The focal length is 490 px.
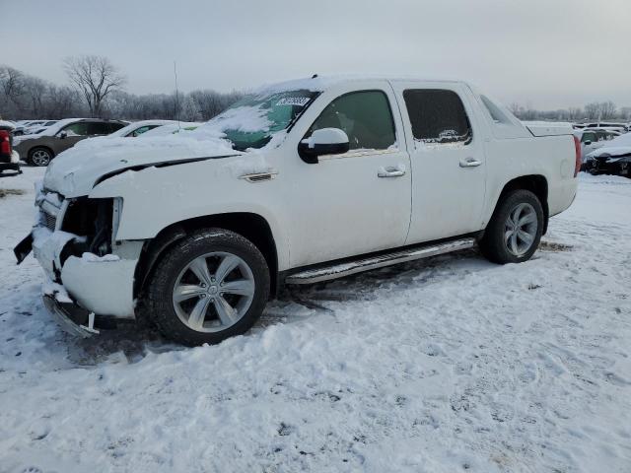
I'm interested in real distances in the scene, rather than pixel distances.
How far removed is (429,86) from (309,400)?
2976 millimetres

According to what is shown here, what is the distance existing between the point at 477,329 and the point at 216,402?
193cm

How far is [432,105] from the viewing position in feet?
14.2

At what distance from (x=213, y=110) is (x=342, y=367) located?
33.4m

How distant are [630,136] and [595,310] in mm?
14643

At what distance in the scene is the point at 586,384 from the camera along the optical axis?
110 inches

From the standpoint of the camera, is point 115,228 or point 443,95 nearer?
point 115,228

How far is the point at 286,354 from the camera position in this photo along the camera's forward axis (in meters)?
3.17

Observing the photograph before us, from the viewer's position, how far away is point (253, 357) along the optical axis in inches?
123

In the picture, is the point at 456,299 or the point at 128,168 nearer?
the point at 128,168

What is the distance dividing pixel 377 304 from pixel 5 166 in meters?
7.53

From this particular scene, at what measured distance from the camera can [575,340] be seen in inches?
132

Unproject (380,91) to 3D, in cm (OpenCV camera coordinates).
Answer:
(53, -120, 402)

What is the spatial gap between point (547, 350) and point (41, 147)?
17.2m

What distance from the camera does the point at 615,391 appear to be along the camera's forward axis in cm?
272

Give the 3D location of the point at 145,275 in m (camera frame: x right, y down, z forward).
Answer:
(-1.08, 0.25, 3.11)

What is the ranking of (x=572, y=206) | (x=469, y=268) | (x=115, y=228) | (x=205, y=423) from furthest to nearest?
(x=572, y=206) → (x=469, y=268) → (x=115, y=228) → (x=205, y=423)

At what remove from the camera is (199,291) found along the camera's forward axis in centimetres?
324

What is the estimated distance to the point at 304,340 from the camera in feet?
11.0

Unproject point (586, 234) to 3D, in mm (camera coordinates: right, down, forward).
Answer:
(3556, -32, 6434)

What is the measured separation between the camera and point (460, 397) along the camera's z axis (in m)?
2.69

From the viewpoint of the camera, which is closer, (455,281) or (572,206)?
(455,281)

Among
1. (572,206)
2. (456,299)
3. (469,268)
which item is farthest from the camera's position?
(572,206)
